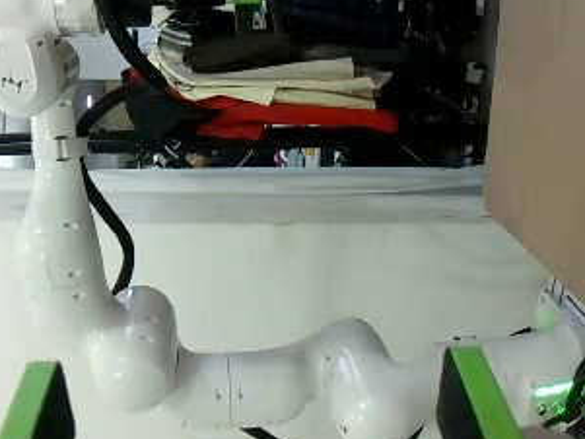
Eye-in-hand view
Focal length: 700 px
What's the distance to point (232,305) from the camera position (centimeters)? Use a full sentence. In this image, the depth of point (232,305) is roughly 205.1 centimeters.
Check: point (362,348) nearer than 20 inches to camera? No
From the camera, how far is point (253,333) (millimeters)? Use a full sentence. Point (253,333) has a depth from the camera of 2090 millimeters.
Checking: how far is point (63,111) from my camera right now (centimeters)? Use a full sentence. Point (63,111) has a depth from the camera of 76.8 centimeters.
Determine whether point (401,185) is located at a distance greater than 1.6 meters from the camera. Yes
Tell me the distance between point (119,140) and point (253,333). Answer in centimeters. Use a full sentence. Measured in 3D, the distance from point (119,140) to point (253,333) is 70.8 centimeters.
